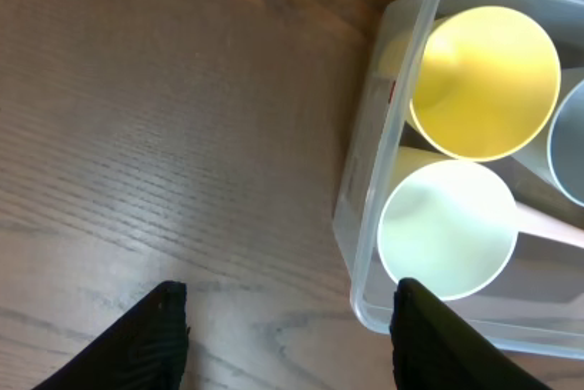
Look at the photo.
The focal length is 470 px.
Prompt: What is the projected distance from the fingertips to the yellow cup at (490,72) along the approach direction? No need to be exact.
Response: approximately 0.19 m

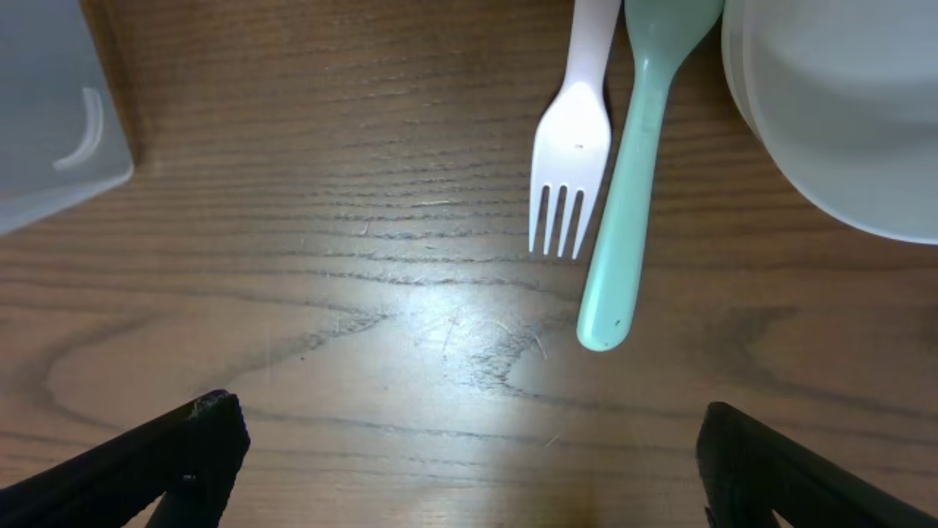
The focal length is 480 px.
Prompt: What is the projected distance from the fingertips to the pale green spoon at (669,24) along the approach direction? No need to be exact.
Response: approximately 0.09 m

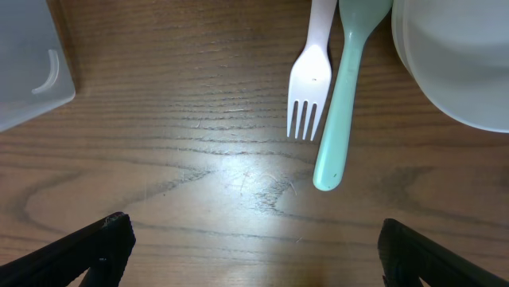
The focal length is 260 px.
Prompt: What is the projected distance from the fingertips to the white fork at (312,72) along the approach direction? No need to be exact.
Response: approximately 0.09 m

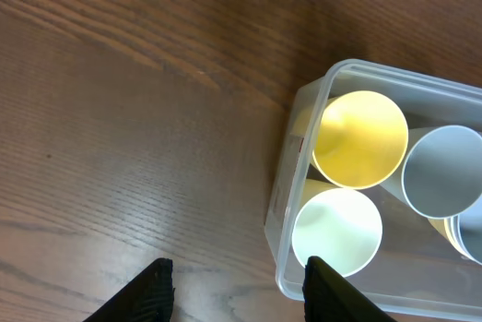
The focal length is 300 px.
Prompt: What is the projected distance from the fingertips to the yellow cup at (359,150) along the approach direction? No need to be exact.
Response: approximately 0.18 m

